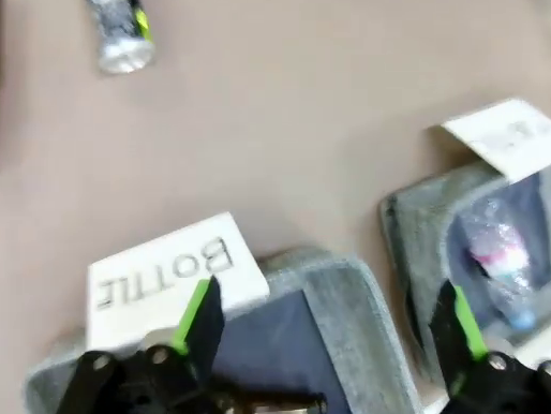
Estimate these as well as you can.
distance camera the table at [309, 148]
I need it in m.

approximately 0.365 m

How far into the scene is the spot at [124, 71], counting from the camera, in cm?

approximately 31.3 cm

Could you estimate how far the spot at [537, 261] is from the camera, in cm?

approximately 43.9 cm

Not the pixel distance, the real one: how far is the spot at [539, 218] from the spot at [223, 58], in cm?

approximately 44.2 cm

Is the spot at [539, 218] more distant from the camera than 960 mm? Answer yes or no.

no

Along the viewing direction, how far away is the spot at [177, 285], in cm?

approximately 27.5 cm

